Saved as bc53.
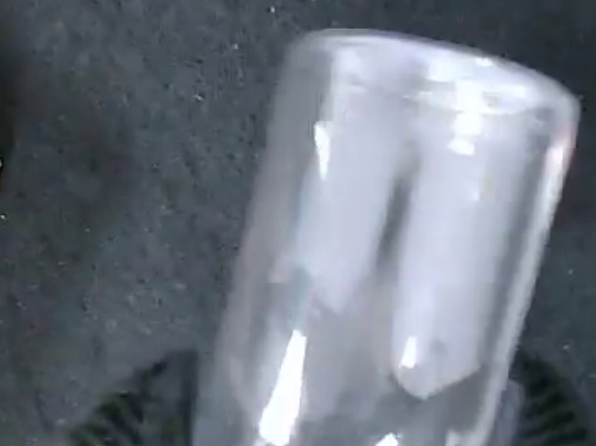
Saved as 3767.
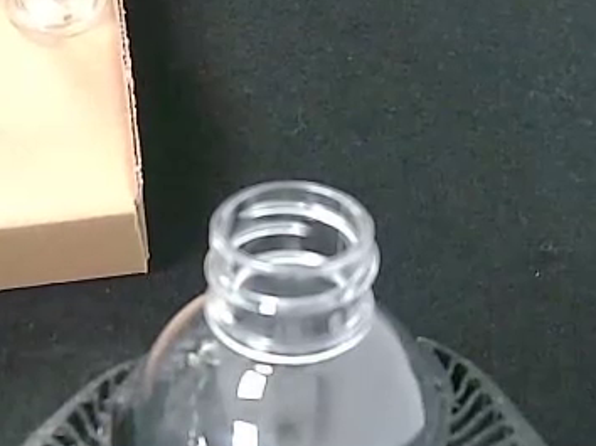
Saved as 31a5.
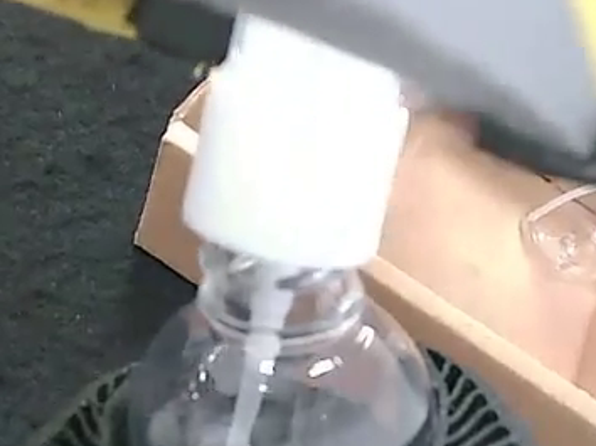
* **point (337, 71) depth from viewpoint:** 8.3 centimetres.
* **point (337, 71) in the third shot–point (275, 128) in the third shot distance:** 0.9 centimetres.
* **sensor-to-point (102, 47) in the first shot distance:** 17.1 centimetres.
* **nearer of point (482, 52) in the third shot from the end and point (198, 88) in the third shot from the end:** Point (482, 52) in the third shot from the end.
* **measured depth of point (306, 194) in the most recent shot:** 8.7 centimetres.
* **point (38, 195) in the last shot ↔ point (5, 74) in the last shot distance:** 5.2 centimetres.
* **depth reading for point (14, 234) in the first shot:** 18.7 centimetres.
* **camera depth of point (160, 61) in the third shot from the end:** 16.6 centimetres.
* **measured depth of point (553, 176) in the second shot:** 28.3 centimetres.
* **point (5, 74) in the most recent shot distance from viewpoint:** 26.1 centimetres.
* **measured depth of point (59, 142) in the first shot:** 17.8 centimetres.
